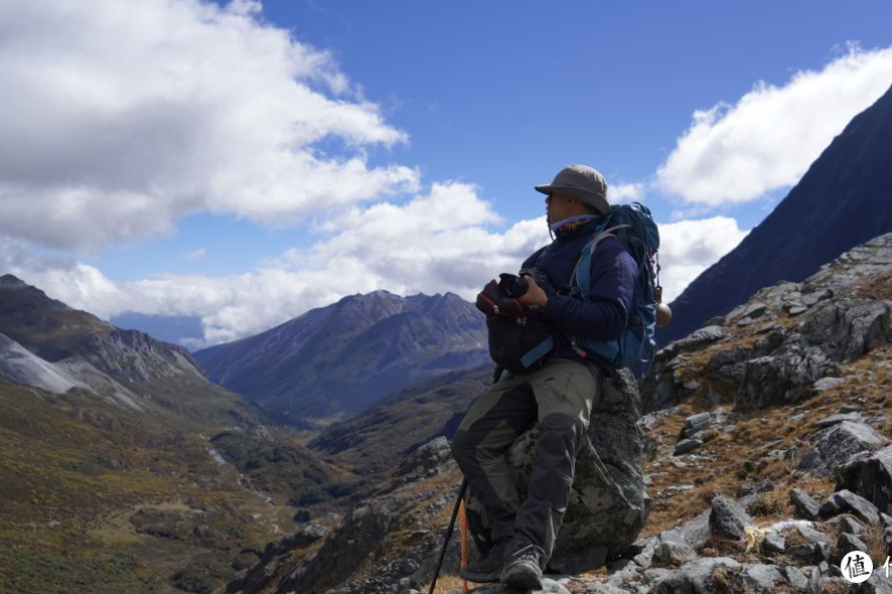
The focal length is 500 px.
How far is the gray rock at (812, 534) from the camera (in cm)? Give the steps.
Edges: (797, 527), (831, 541)
Actual size ≈ 38.6 cm
Size in the image = √((831 - 797)² + (541 - 527)²) = 37 px
Depth = focal length · actual size / size in the image = 500 · 38.6 / 37 = 521.6 cm
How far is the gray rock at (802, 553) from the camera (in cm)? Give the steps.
Edges: (785, 553), (815, 550)
Actual size ≈ 29.4 cm
Size in the image = √((815 - 785)² + (553 - 550)²) = 30 px
Depth = focal length · actual size / size in the image = 500 · 29.4 / 30 = 490.0 cm
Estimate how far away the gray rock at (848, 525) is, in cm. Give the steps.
Edges: (836, 516), (860, 534)
Actual size ≈ 31.0 cm
Size in the image = √((860 - 836)² + (534 - 516)²) = 30 px
Depth = focal length · actual size / size in the image = 500 · 31.0 / 30 = 516.7 cm
